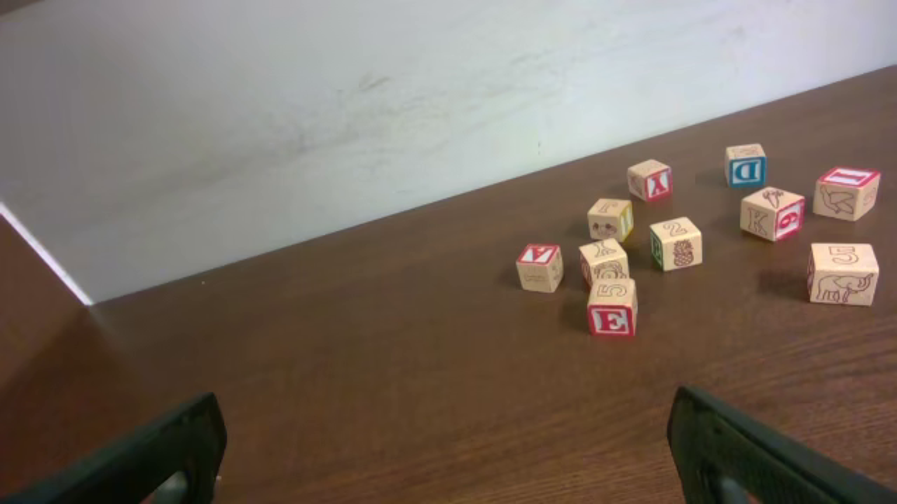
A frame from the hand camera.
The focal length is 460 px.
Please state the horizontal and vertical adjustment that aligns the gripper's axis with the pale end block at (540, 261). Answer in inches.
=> 3.0 inches to the right / 4.1 inches down
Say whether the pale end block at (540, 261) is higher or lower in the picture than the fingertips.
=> higher
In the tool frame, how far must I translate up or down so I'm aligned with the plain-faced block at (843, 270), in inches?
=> 2.4 inches down
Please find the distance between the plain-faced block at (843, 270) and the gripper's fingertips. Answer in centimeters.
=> 31.1 centimeters
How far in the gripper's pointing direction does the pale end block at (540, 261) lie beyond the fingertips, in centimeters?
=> 27.2 centimeters
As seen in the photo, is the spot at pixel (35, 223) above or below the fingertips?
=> above
